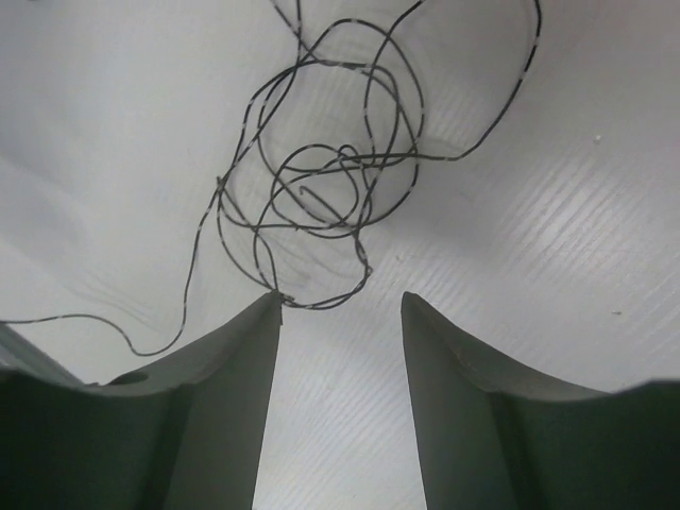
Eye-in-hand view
[INFO] farther from lens, the surface at 57,341 or the surface at 218,258: The surface at 57,341
[INFO] Euclidean distance the surface at 185,476 to the surface at 218,258: 0.180 metres
[INFO] distance the surface at 369,164 to the surface at 317,270: 0.062 metres
[INFO] camera-to-surface at 185,476 distance: 0.066 metres
[INFO] the surface at 317,270 range from camera: 0.220 metres
[INFO] depth reading for the surface at 437,131: 0.181 metres
[INFO] nearer of the surface at 77,327 and the surface at 369,164: The surface at 369,164
